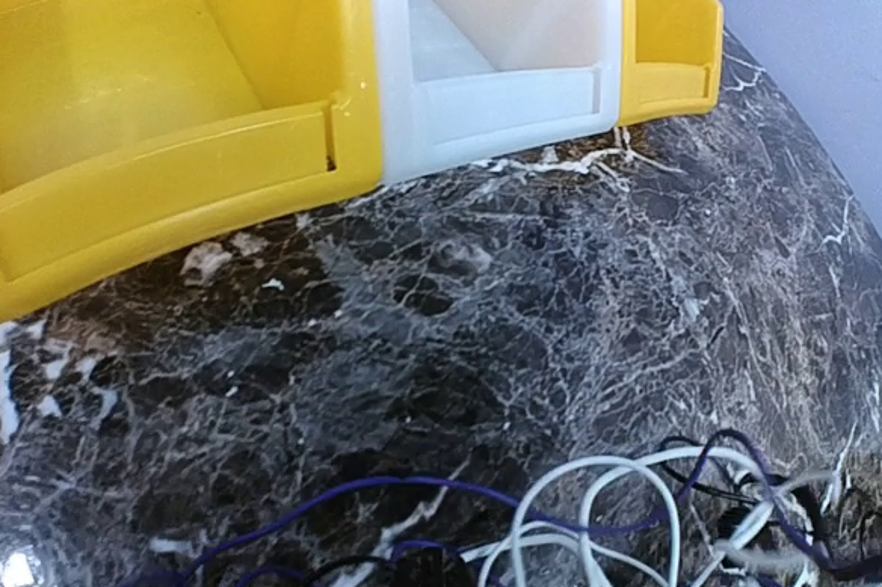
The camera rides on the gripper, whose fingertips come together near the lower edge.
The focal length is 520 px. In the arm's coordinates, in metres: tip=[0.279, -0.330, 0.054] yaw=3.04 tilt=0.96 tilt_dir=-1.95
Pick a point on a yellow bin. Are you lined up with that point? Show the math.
Yellow bin: at (159, 97)
Going straight down, the gripper lands at: (377, 573)
Gap right in the picture ≈ -0.091 m
Gap up in the picture ≈ 0.149 m
Picture right, in the arm's axes = (cos(yaw), sin(yaw)) = (cos(3.04), sin(3.04)) = (-0.995, 0.101)
Picture up, in the arm's axes = (-sin(yaw), cos(yaw)) = (-0.101, -0.995)
Move = gap right × picture right + gap up × picture up = -0.091 × (-0.995, 0.101) + 0.149 × (-0.101, -0.995) = (0.075, -0.157) m
Target = tip + move = (0.279, -0.330) + (0.075, -0.157) = (0.354, -0.487) m
Length of the move = √(0.075² + (-0.157)²) = 0.174 m
Lined up (within 0.02 m)? 0.174 ≥ 0.02, so no
